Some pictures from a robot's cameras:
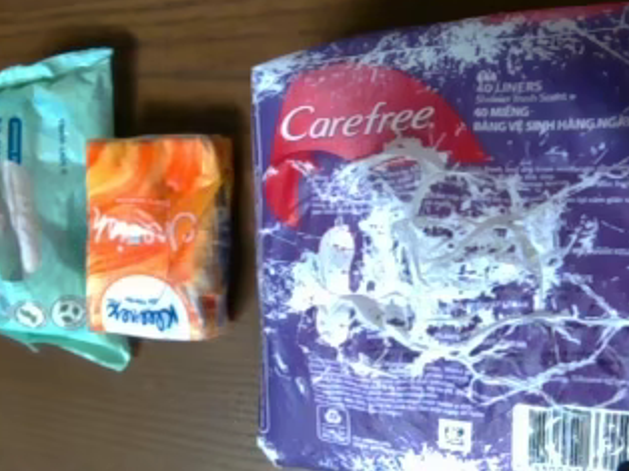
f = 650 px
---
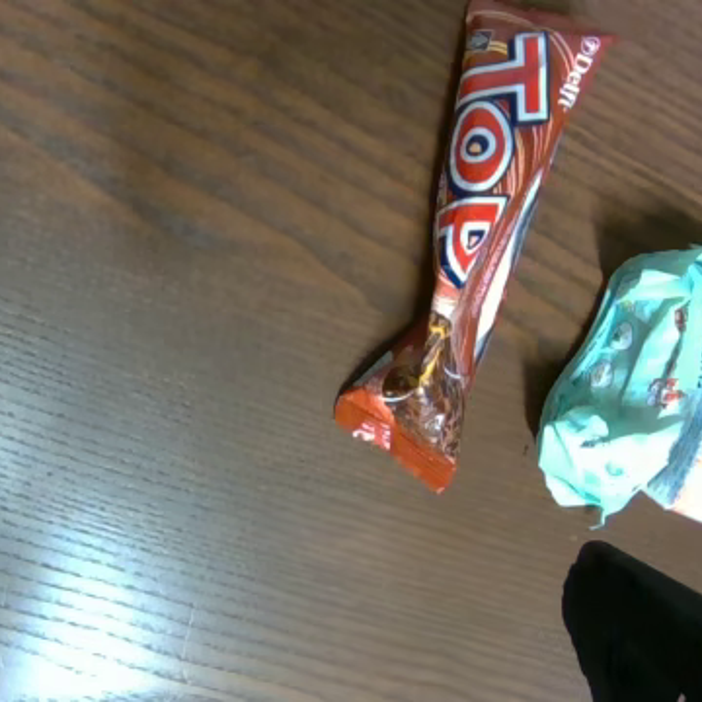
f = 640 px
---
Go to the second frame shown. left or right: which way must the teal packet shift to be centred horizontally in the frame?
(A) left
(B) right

A

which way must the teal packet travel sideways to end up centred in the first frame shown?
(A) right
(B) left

A

